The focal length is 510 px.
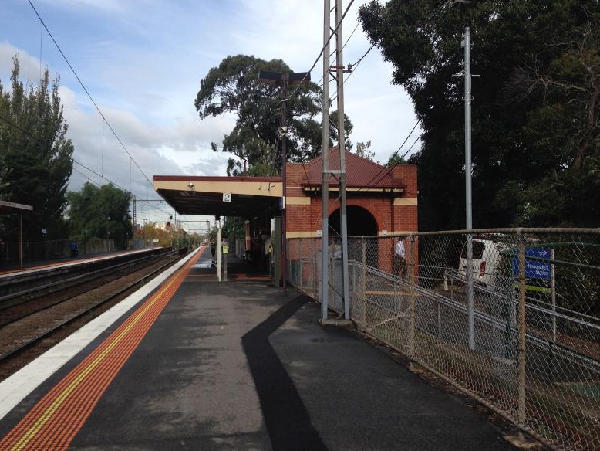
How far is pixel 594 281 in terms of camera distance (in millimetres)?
9571

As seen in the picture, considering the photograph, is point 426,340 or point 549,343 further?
point 426,340

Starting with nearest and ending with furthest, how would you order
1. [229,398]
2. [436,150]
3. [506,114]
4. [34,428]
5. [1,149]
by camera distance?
[34,428]
[229,398]
[506,114]
[436,150]
[1,149]

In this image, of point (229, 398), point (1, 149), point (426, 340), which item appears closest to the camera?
point (229, 398)

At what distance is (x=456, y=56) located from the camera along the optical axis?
18934 millimetres

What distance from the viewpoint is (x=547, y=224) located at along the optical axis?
49.1 ft

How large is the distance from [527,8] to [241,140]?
115ft

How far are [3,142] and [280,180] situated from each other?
3067 centimetres

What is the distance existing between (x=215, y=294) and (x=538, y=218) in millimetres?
9779

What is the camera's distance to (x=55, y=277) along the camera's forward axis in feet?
85.6

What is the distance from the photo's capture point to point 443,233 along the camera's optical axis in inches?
230

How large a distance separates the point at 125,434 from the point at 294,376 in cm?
230

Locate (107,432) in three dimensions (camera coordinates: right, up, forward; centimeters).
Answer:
(-170, -182, 453)

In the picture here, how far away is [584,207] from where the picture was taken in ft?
45.0

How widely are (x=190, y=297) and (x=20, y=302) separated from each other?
20.7 ft

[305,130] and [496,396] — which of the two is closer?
[496,396]

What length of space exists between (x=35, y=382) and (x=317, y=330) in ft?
15.4

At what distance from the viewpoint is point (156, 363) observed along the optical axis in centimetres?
694

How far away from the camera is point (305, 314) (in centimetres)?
1114

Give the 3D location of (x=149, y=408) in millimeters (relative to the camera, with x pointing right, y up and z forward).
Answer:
(-1513, -1838, 5146)

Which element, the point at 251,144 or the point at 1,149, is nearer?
the point at 1,149

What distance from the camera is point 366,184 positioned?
64.4 ft

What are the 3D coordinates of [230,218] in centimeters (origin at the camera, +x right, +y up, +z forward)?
(-836, 79, 6139)
